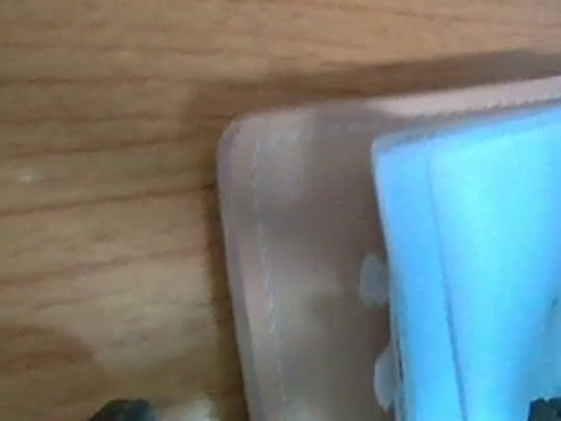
Operator: How far back from the lens is the spot at <119, 73>?
Robot: About 96 mm.
Operator: What's the z-distance of the spot at <294, 173> from the camera?
Robot: About 108 mm.
Operator: What's the z-distance of the spot at <100, 293> from the camera?
Robot: About 98 mm.
Operator: Let me check the distance from the spot at <276, 139> to the spot at <462, 65>.
Robot: About 35 mm.
Operator: Depth estimate for the spot at <276, 139>, please.
Robot: About 106 mm.
Operator: The spot at <9, 266> or the spot at <462, 65>, farther from camera?
Robot: The spot at <462, 65>.
